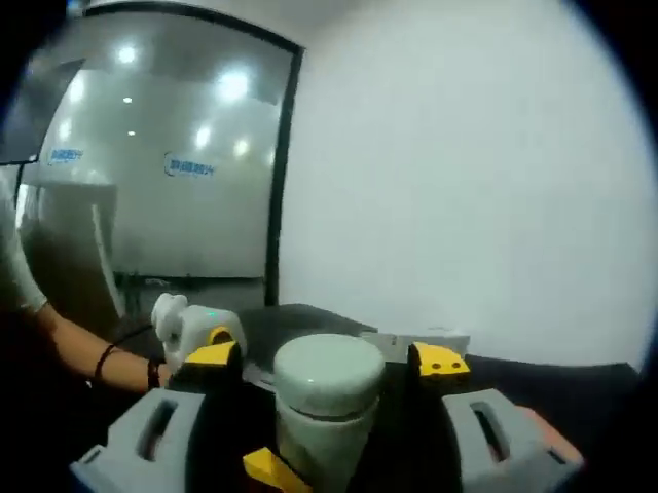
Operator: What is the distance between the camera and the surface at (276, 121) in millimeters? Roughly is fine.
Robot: Roughly 977 millimetres.
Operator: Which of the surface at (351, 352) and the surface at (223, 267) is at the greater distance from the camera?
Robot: The surface at (223, 267).
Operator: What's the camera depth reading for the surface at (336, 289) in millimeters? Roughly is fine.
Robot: Roughly 728 millimetres.
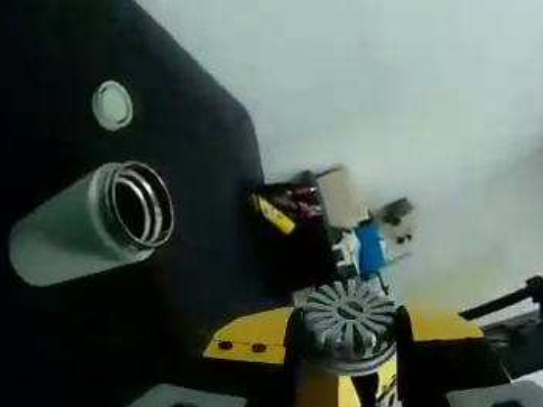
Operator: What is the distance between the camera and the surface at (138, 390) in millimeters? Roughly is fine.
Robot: Roughly 281 millimetres.
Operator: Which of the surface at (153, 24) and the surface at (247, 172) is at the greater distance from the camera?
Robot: The surface at (247, 172).
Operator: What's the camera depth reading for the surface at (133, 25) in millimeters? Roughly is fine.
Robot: Roughly 459 millimetres.
